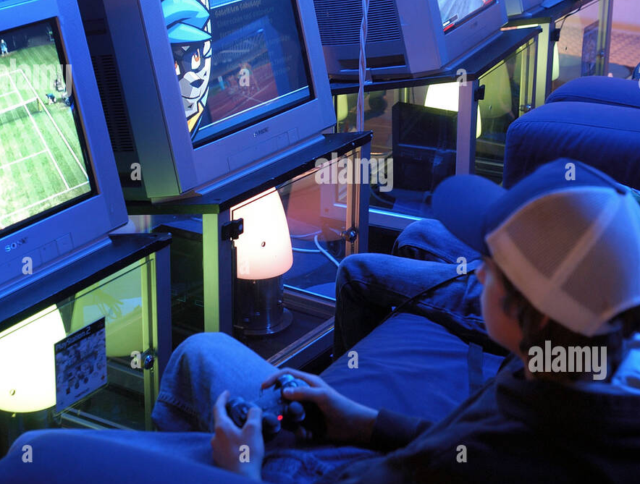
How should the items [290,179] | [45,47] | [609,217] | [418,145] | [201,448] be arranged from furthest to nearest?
[418,145]
[290,179]
[45,47]
[201,448]
[609,217]

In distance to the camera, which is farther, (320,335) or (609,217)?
(320,335)

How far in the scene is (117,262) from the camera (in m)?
1.57

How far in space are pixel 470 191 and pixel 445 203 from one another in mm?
35

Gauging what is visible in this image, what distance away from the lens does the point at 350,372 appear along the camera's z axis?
1633 millimetres

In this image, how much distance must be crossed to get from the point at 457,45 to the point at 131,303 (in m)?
1.40

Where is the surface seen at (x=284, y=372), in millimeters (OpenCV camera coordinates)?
(-52, 195, 1408)

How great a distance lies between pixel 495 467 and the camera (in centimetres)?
95

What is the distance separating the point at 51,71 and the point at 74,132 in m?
0.11

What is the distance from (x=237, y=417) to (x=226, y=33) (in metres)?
0.86

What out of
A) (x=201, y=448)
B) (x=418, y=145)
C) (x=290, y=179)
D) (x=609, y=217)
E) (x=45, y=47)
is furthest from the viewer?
(x=418, y=145)

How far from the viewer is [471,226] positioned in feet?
3.49

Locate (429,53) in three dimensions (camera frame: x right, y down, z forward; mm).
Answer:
(300, -518, 2527)

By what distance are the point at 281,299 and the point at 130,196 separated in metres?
0.46

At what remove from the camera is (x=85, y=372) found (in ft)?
5.11

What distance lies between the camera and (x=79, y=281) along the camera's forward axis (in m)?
1.51

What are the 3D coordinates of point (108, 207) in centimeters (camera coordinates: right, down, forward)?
(-37, -6, 165)

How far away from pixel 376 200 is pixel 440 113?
0.34m

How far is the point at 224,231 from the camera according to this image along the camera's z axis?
1.77m

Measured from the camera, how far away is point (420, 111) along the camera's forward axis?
2.65 meters

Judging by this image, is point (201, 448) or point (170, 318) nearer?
point (201, 448)

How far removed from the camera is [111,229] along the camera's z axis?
1.66m

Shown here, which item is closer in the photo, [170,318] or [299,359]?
[170,318]
